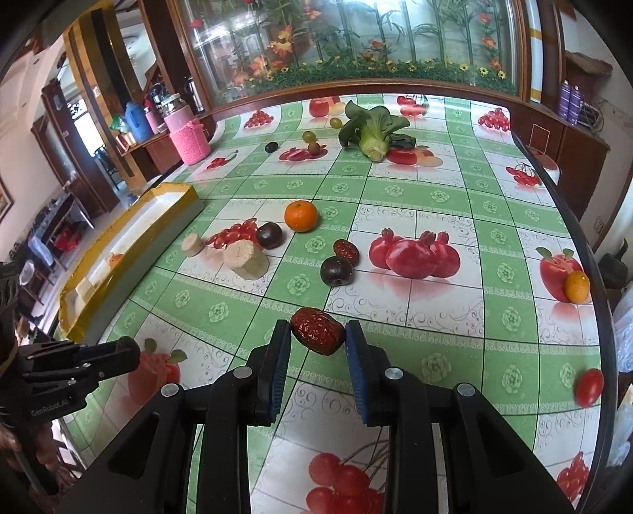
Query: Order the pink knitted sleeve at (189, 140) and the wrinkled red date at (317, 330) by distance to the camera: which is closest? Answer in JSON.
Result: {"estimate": "wrinkled red date"}
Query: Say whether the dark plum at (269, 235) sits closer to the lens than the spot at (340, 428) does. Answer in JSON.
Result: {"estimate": false}
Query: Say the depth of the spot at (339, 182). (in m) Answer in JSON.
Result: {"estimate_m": 0.310}
